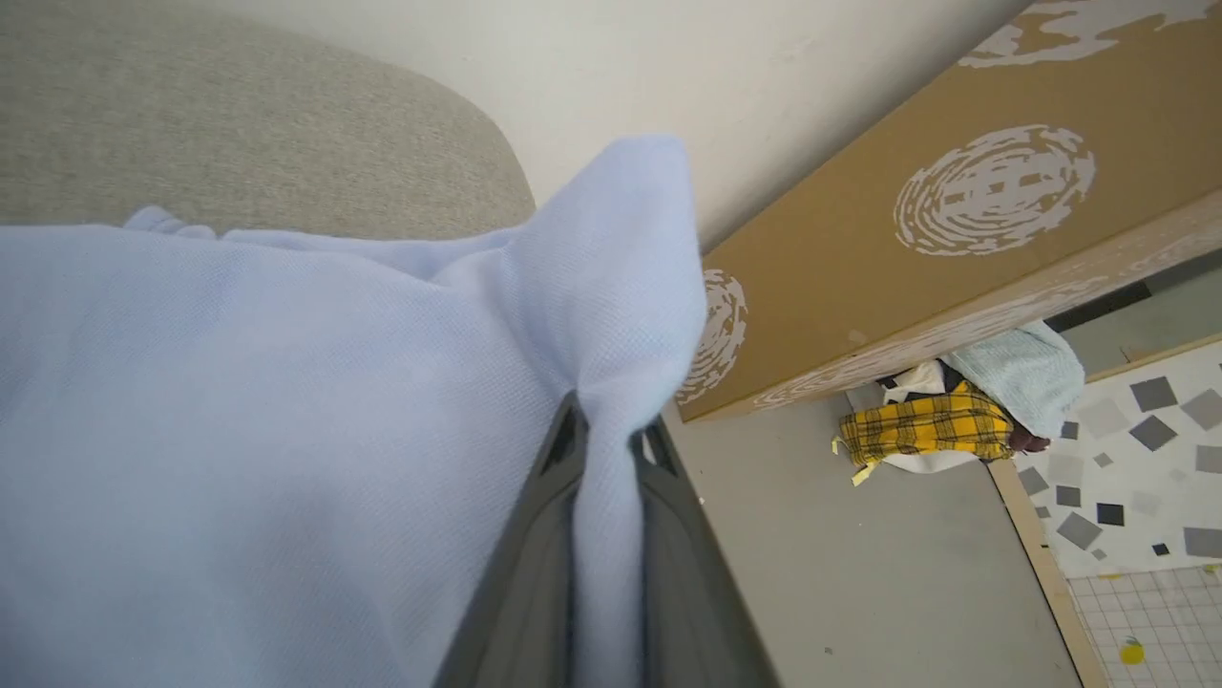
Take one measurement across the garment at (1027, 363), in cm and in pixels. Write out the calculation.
Actual size ≈ 15.6 cm
Edge pixels: (996, 402), (1054, 332)
Size in pixels = sqrt((1054 - 996)^2 + (402 - 332)^2) = 91 px
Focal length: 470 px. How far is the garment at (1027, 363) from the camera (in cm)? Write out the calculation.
Distance from the camera = focal length * actual size / size in pixels = 470 * 15.6 / 91 = 80.6 cm
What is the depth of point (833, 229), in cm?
57.8
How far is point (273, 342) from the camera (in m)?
0.130
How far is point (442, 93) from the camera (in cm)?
35.0
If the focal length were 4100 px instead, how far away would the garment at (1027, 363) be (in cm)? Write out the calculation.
Distance from the camera = focal length * actual size / size in pixels = 4100 * 15.6 / 91 = 702.9 cm
